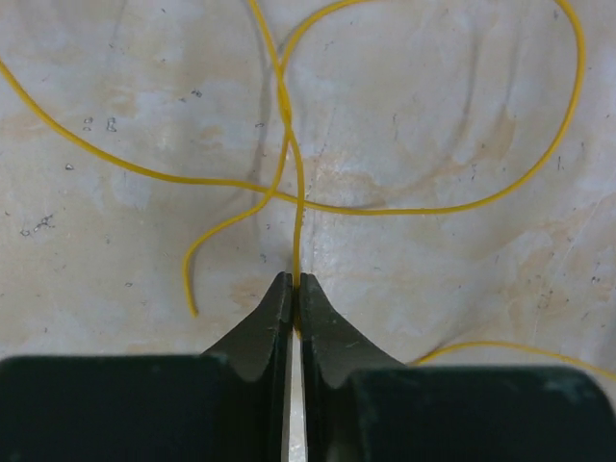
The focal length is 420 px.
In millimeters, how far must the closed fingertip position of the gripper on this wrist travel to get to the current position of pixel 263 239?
20

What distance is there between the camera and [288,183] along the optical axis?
14.7cm

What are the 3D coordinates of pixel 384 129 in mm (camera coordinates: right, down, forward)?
(27, -36, 150)

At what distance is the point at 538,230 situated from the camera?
0.178 metres

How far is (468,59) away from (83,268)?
15.3cm

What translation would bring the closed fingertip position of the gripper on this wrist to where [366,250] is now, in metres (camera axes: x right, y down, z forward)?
(0.027, -0.012, 0.012)

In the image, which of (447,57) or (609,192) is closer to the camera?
(447,57)

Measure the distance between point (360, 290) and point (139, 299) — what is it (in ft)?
0.272

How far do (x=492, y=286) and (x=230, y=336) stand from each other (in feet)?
0.430

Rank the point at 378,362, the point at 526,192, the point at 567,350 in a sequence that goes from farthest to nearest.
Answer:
the point at 567,350, the point at 526,192, the point at 378,362

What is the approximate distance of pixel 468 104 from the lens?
0.155m

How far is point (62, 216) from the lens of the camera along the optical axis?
13.2cm

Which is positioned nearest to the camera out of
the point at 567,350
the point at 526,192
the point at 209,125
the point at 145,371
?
the point at 145,371

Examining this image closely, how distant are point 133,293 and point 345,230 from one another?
0.079m

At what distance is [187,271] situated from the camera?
0.147 meters

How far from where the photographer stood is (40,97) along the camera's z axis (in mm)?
122

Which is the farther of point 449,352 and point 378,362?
point 449,352

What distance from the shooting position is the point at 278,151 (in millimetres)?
143

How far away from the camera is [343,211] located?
0.507 feet

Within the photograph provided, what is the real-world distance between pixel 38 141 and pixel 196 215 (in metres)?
0.053

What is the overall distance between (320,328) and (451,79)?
0.350ft

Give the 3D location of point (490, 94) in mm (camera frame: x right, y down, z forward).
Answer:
(68, -51, 156)

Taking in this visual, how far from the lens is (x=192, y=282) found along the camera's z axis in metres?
0.148

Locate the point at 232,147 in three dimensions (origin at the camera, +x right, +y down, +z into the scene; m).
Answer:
(-0.025, -0.028, 0.139)

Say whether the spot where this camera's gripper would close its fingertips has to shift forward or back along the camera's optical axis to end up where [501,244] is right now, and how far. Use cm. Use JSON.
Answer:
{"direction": "forward", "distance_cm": 2.6}

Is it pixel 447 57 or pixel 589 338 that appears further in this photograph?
pixel 589 338

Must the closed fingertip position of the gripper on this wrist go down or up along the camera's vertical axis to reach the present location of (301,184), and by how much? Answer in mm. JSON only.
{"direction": "up", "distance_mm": 36}
